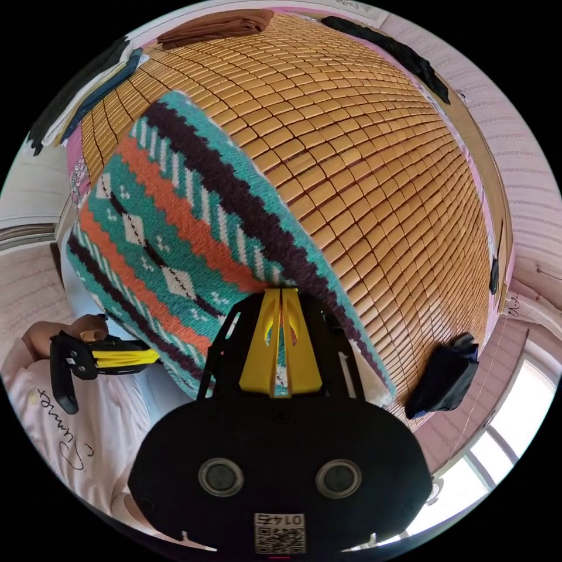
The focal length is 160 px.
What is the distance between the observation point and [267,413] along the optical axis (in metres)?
0.044

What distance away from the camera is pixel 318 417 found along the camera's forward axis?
4.3 centimetres

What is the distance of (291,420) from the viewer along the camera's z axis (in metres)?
0.042
